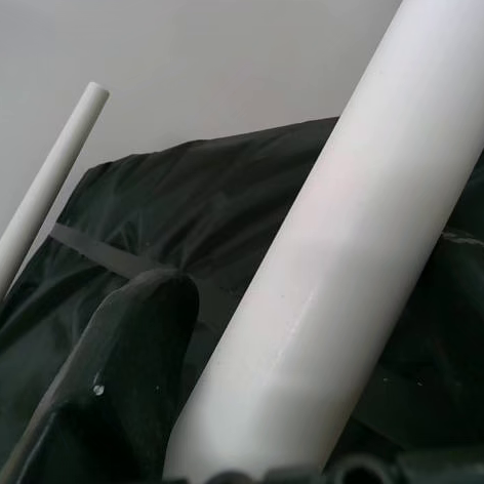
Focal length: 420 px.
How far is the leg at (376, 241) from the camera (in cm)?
8.7
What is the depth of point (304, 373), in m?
0.075
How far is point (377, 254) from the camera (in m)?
0.079
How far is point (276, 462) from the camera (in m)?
0.071
